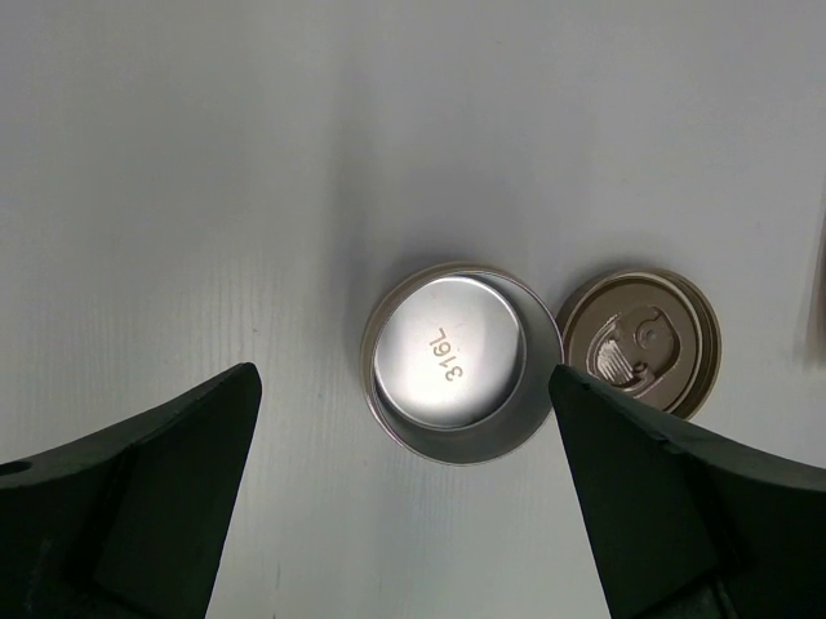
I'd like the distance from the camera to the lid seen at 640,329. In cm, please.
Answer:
The range from the camera to the lid seen at 640,329 is 33.5 cm.
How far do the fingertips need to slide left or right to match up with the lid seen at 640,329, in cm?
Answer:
Measured sideways from the fingers, the position of the lid seen at 640,329 is 15.2 cm right.
